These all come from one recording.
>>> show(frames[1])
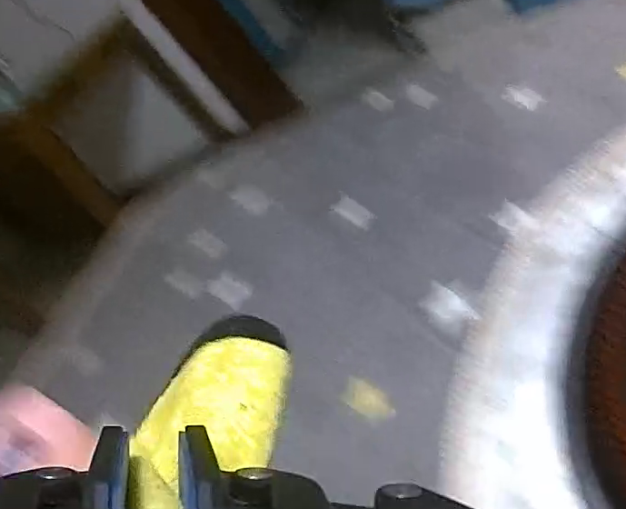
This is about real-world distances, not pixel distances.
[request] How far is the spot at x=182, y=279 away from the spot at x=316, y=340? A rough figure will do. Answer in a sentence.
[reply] That's roughly 20 cm.
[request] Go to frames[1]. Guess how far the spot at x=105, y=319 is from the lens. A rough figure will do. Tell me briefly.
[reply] Roughly 58 cm.
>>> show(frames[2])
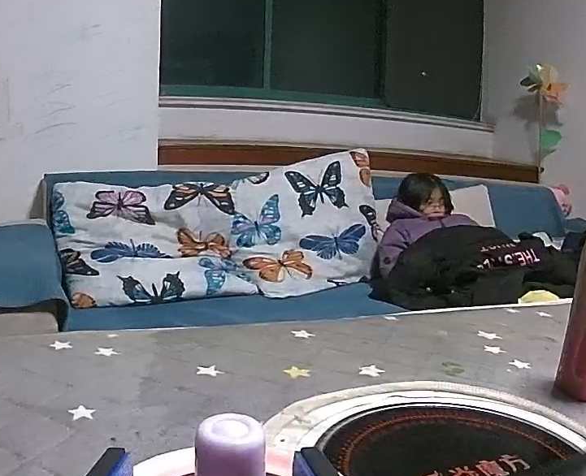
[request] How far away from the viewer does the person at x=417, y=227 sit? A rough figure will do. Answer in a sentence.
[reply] Its depth is about 212 cm.
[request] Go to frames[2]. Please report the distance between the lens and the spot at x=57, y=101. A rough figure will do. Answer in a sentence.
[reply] I'd say 202 cm.
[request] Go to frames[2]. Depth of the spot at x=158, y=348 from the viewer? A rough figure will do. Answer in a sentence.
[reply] I'd say 63 cm.
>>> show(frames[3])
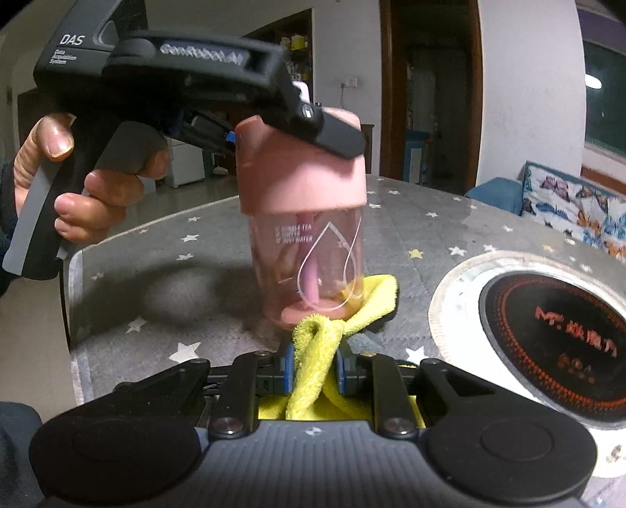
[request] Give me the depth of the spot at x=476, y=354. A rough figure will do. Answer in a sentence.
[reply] It's about 19 cm away.
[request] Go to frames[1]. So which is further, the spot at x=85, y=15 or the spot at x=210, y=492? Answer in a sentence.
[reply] I think the spot at x=85, y=15.
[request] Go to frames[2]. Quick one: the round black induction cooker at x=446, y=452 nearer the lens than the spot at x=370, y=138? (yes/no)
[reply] yes
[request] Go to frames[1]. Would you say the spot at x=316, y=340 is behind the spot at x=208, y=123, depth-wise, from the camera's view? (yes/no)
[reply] no
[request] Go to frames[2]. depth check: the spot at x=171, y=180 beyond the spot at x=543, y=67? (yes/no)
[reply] no
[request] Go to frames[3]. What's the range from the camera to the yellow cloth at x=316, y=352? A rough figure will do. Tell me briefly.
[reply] Approximately 11 cm.
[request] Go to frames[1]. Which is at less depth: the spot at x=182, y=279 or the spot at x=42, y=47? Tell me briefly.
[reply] Looks like the spot at x=182, y=279.
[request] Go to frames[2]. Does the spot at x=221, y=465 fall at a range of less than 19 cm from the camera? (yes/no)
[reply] yes
